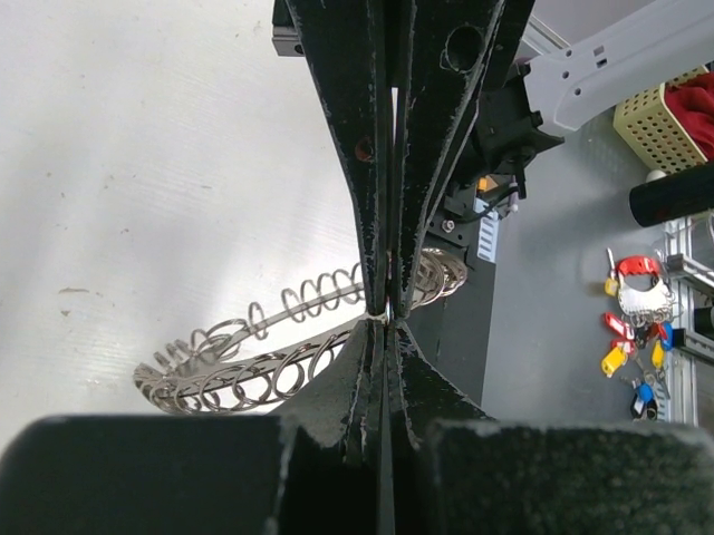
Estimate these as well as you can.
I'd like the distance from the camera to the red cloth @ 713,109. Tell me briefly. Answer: The distance from the camera to the red cloth @ 713,109 is 0.774 metres.
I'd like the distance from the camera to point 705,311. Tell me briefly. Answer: The distance from the camera to point 705,311 is 0.786 metres.
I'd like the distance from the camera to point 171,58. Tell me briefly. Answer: The distance from the camera to point 171,58 is 0.424 metres.
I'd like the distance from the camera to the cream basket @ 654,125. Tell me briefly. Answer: The distance from the camera to the cream basket @ 654,125 is 0.722 metres.
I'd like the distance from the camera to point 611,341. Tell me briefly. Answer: The distance from the camera to point 611,341 is 0.647 metres.
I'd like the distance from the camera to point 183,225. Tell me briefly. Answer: The distance from the camera to point 183,225 is 0.401 metres.
